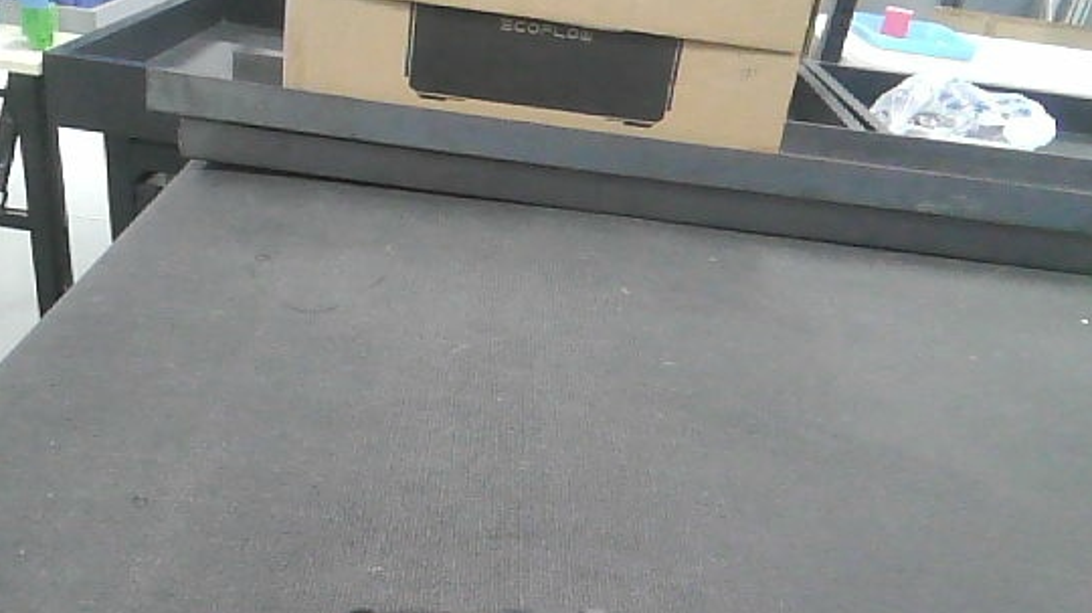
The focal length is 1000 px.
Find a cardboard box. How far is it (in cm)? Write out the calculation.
Pixel: (462, 61)
Endpoints: (285, 37), (786, 103)
Apparent size = sqrt((786 - 285)**2 + (103 - 37)**2) = 505 px
Actual size ~ 46.1 cm
Distance = focal length * actual size / apparent size = 1000 * 46.1 / 505 = 91.3 cm
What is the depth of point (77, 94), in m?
1.335
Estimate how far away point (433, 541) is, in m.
0.516
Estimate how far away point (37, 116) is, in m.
1.379
